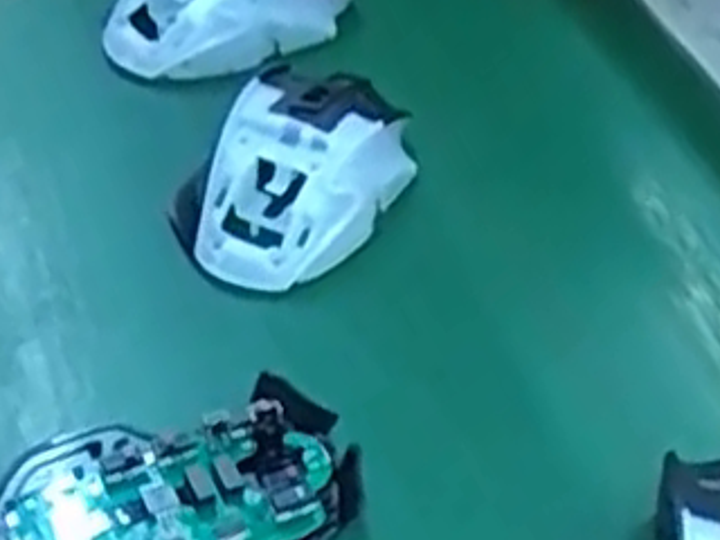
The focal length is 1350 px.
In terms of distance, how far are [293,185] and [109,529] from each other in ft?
0.491

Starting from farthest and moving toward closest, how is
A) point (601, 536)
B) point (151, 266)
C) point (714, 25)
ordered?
point (714, 25), point (151, 266), point (601, 536)

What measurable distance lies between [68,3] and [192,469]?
0.891ft

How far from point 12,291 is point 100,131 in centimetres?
9.1

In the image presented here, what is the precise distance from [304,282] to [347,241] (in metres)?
0.022

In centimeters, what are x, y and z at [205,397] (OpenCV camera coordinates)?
(-4.9, 4.0, 42.1)

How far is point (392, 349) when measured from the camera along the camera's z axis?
458 millimetres

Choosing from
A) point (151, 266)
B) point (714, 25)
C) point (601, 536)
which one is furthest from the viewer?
point (714, 25)

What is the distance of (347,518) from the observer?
40.3 cm

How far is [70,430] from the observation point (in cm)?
41.7

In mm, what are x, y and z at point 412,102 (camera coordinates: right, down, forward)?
(21, -68, 551)

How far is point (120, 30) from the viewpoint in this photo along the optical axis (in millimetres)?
561

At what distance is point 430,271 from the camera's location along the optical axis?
1.609ft

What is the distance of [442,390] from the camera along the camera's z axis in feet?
1.465

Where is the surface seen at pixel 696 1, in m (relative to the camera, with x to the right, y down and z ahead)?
(0.153, -0.123, 0.637)

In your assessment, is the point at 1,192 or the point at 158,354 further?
the point at 1,192

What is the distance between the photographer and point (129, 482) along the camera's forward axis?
0.396 metres

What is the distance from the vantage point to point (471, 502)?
1.358 feet

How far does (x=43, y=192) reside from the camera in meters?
0.499

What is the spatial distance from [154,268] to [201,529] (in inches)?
4.51

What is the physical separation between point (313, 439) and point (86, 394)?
0.078 metres

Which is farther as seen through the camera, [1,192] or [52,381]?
[1,192]
